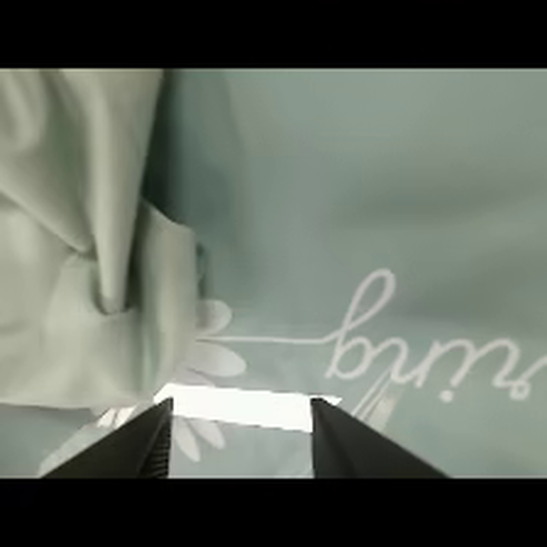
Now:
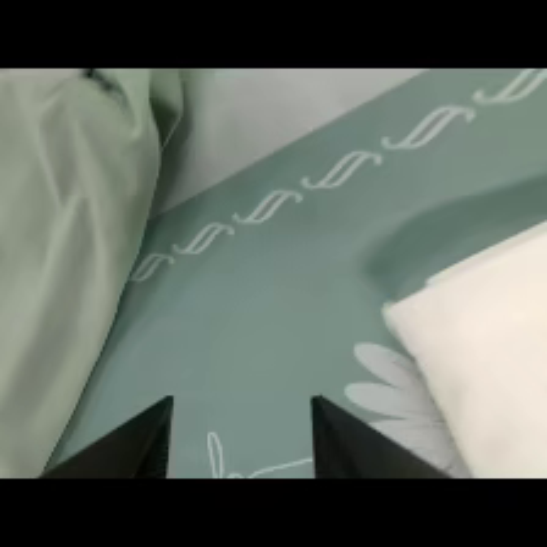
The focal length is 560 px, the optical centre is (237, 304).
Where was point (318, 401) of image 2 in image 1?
on the gripper
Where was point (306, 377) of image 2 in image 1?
out of view
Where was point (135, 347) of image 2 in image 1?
out of view
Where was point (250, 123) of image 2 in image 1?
out of view
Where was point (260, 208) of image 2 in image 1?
out of view
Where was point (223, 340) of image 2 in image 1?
out of view
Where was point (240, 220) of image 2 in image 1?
out of view
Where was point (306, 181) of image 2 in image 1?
out of view
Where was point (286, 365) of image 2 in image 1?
out of view
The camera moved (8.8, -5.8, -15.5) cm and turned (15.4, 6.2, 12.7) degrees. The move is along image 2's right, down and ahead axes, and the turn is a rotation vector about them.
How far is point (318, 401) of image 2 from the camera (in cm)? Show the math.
In image 1: it moves with the camera, so can't triangulate
Depth ≈ 18.9 cm
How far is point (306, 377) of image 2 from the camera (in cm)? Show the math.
In image 1: out of view, so can't triangulate
Depth ≈ 25.3 cm
